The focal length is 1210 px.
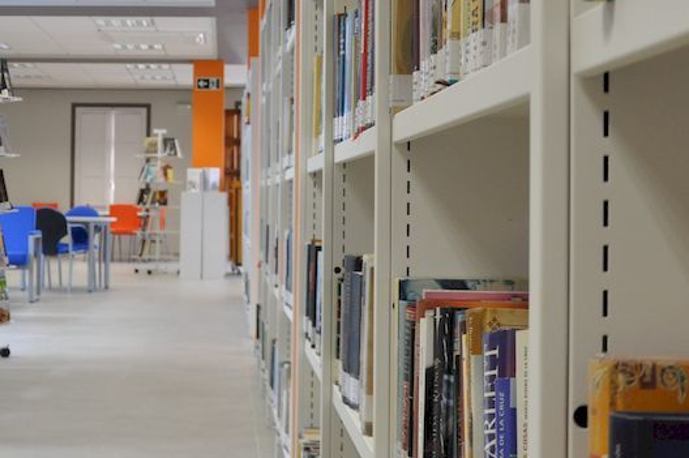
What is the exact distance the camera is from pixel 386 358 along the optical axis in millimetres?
1782

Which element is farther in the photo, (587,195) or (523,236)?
(523,236)

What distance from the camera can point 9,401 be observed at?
19.0ft

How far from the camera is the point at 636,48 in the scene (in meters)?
0.75

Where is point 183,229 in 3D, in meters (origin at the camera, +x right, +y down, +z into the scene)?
(-1.95, 0.00, 14.54)

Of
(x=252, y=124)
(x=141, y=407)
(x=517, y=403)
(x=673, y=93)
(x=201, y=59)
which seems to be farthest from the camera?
(x=201, y=59)

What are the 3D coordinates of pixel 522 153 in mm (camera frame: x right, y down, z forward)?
(251, -110, 1778)

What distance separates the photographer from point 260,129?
29.1 ft

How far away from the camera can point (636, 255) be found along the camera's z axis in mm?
881

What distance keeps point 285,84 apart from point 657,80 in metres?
4.10

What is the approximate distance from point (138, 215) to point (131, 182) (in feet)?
9.08

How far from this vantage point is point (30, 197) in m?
21.4

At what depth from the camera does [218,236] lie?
14750mm

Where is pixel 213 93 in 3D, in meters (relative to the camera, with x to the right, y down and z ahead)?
(-1.96, -2.03, 17.93)

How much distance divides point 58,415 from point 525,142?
4.12 m

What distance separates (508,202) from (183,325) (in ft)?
25.2

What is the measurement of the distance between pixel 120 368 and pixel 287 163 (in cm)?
272

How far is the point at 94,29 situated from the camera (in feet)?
48.5

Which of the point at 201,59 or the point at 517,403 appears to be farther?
the point at 201,59

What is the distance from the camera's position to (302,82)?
11.1 feet

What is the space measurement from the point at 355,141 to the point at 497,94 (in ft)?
3.68

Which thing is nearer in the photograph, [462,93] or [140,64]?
[462,93]

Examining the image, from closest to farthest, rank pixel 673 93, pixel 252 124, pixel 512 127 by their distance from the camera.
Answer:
pixel 673 93 → pixel 512 127 → pixel 252 124
